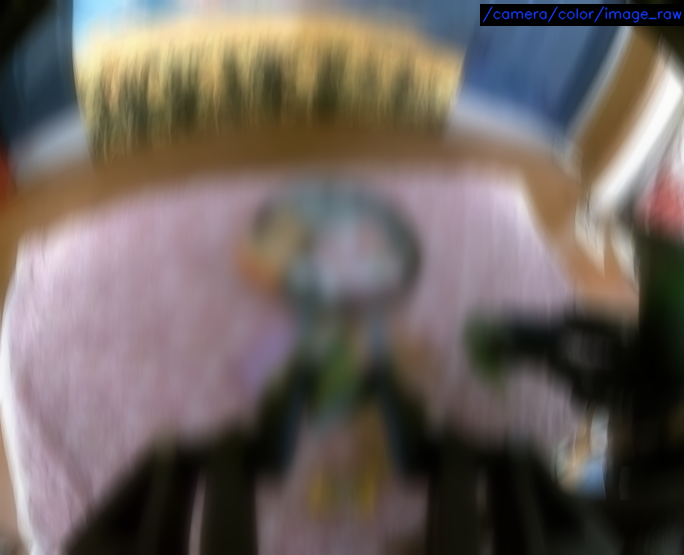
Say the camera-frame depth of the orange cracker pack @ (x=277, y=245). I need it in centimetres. 24
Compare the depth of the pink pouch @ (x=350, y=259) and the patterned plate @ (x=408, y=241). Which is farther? patterned plate
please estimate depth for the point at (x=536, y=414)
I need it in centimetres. 21
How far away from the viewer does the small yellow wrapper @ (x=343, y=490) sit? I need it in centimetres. 15
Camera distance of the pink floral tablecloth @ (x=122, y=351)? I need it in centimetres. 19
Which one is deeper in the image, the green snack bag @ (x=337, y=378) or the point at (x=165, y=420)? point at (x=165, y=420)
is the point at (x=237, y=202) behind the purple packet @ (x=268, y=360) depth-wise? Yes.
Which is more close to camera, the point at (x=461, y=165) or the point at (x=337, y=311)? point at (x=337, y=311)
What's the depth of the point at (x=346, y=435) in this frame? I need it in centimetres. 19
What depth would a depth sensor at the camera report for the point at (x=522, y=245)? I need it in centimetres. 36
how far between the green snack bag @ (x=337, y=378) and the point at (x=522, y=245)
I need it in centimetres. 39
